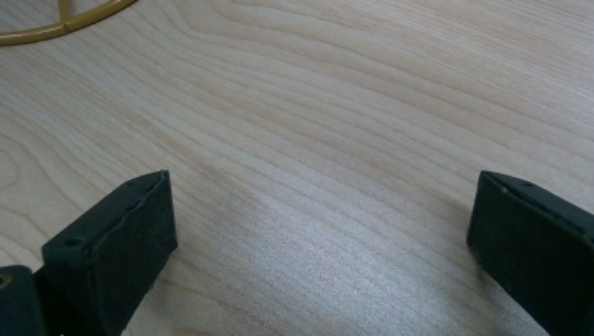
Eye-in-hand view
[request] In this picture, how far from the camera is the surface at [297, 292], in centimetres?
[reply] Roughly 9.8 centimetres
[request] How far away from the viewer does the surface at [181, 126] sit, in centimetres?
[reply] Roughly 12.7 centimetres
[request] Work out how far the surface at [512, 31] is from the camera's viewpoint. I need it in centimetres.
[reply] Roughly 14.3 centimetres
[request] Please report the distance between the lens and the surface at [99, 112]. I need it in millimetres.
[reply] Roughly 132 millimetres
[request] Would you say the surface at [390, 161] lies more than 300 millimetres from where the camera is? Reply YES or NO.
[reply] NO
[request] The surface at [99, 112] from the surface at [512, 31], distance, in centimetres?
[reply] Roughly 17.9 centimetres
